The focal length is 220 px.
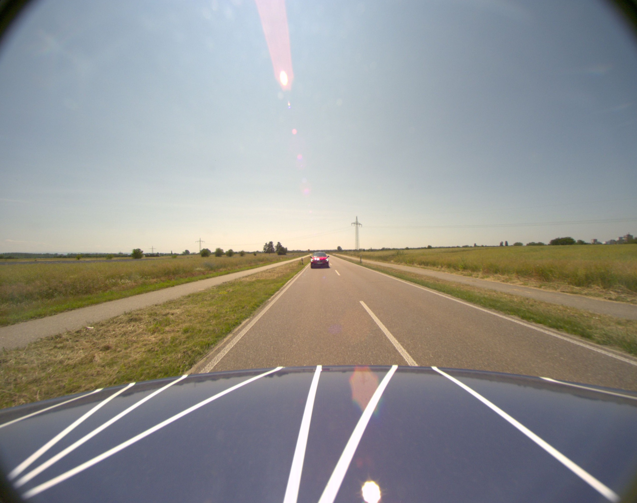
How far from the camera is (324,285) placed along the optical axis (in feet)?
37.2

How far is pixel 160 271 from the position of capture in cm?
1497

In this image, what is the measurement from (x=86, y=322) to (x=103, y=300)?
349 cm

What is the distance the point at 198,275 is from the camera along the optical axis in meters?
18.1

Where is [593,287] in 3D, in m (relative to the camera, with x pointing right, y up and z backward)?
(11.69, -1.43, -9.56)

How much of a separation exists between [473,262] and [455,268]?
1.84 metres

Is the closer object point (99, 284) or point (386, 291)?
point (386, 291)

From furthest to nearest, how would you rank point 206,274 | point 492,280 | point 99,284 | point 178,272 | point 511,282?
point 206,274
point 178,272
point 492,280
point 511,282
point 99,284

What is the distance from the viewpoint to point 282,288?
1052 centimetres

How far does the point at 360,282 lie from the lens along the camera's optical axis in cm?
1198

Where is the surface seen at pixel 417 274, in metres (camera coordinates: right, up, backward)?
(7.36, -1.58, -16.92)

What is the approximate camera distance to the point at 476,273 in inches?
643

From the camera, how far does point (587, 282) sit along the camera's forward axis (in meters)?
10.8

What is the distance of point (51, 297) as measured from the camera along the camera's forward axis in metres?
8.92

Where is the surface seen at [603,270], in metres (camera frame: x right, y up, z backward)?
(12.06, -0.70, -9.51)

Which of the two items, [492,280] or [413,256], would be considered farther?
[413,256]

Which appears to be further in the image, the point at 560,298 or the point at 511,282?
the point at 511,282

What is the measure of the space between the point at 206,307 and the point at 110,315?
10.2 feet

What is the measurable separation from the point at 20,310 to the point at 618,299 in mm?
20371

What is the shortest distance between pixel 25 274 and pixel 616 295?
84.9 ft

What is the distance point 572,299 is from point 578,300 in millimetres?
346

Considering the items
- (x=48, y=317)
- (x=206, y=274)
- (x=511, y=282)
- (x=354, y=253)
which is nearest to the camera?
(x=48, y=317)

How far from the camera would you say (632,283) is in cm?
877
